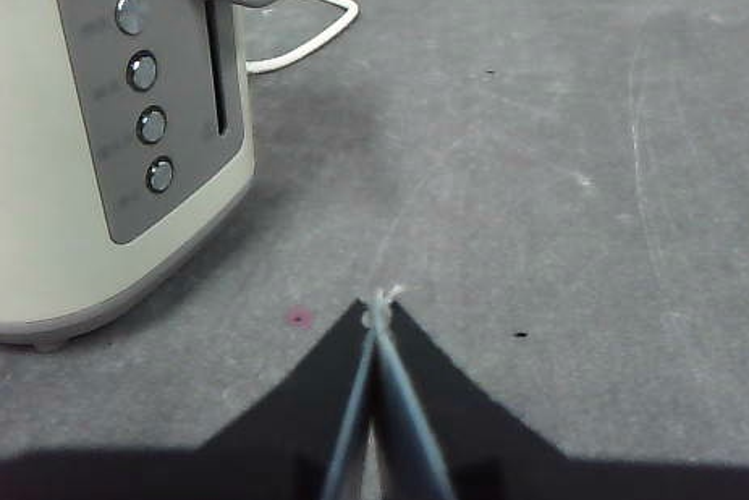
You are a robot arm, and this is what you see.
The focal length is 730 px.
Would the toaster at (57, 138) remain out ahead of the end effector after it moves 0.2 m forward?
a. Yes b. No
b.

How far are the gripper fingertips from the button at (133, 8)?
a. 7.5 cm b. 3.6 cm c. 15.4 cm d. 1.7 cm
c.

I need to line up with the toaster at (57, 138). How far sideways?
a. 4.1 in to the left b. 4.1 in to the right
a.

